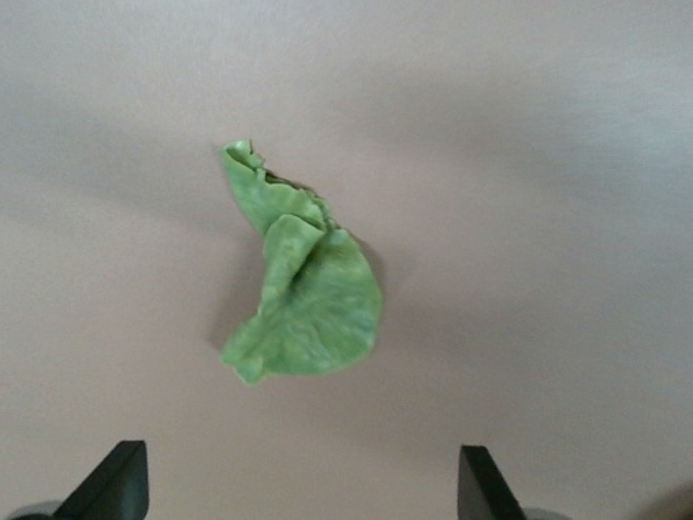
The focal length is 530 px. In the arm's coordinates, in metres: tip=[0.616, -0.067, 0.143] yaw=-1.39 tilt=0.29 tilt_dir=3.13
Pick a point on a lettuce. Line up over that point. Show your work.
Lettuce: at (300, 281)
Going straight down, the gripper lands at: (332, 290)
Error right in the picture: about -0.018 m
Error up in the picture: about 0.005 m
Picture right, in the arm's axes = (cos(yaw), sin(yaw)) = (cos(-1.39), sin(-1.39)) = (0.180, -0.984)
Picture up, in the arm's axes = (-sin(yaw), cos(yaw)) = (0.984, 0.180)
Move = error right * picture right + error up * picture up = -0.018 * (0.180, -0.984) + 0.005 * (0.984, 0.180) = (0.002, 0.019) m
Target = tip + move = (0.616, -0.067) + (0.002, 0.019) = (0.618, -0.048) m
Distance to move = sqrt(0.002^2 + 0.019^2) = 0.019 m
Lined up to begin with (within 0.02 m)? 0.019 < 0.02, so yes
